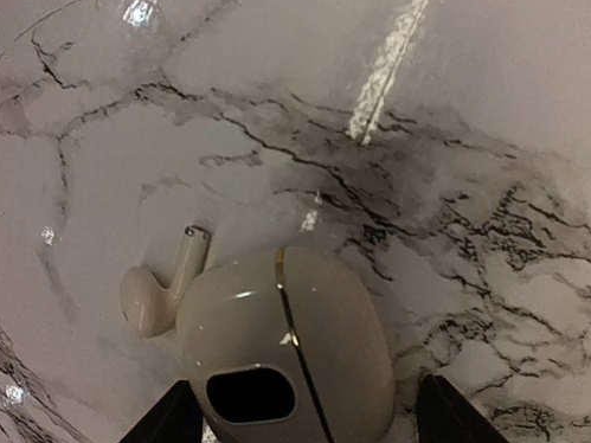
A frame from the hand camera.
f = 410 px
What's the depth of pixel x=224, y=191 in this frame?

0.099 m.

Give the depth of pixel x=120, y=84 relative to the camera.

0.100 m.

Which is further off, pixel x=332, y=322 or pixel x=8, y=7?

Pixel x=8, y=7.

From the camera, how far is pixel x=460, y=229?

0.091 m.

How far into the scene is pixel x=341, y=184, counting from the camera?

0.095 m.

